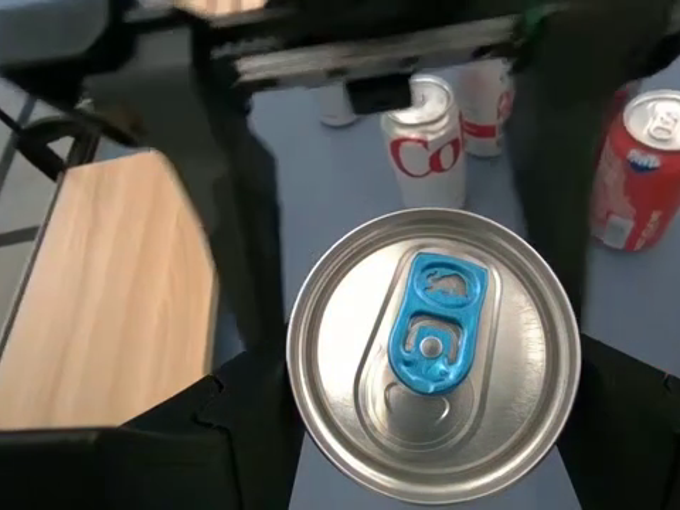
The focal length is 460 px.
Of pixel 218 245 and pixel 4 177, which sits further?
pixel 4 177

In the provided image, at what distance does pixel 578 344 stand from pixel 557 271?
0.100 ft

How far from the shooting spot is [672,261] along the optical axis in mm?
354

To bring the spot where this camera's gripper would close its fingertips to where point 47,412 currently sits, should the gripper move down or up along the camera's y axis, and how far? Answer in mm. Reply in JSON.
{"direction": "down", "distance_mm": 106}

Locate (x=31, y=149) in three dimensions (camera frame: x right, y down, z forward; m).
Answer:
(-0.398, -0.137, 0.629)

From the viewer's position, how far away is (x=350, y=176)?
19.65 inches

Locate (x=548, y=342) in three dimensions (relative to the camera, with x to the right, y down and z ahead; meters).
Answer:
(0.037, 0.016, 0.079)

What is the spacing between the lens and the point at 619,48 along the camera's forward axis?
0.330 ft

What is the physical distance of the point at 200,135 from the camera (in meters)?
0.117

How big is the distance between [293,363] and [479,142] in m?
0.417

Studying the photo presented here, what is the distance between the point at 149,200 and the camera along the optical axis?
491mm

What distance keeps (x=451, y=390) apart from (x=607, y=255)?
1.189 ft

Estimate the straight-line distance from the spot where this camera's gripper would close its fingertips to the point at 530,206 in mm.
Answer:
44

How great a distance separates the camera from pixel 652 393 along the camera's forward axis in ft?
0.206

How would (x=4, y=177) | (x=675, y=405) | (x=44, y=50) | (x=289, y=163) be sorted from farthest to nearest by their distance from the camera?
(x=4, y=177) → (x=289, y=163) → (x=44, y=50) → (x=675, y=405)

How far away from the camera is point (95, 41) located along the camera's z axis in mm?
113

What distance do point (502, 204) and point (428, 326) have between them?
0.380 metres

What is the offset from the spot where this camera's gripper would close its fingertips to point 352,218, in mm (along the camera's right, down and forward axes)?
(-7, -57, 359)

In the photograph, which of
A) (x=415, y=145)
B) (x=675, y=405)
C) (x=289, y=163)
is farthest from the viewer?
(x=289, y=163)

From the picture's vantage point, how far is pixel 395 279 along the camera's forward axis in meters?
0.088

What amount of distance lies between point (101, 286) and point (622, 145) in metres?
0.452

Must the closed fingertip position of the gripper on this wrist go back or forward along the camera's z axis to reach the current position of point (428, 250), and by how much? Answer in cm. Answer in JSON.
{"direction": "back", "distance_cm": 1.9}

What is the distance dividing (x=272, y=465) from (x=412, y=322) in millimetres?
35

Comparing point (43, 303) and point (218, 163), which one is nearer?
point (218, 163)

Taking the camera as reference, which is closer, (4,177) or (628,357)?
(628,357)

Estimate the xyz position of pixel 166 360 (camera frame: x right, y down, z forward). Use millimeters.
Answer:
(-139, 86, 383)

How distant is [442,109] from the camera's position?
0.350 m
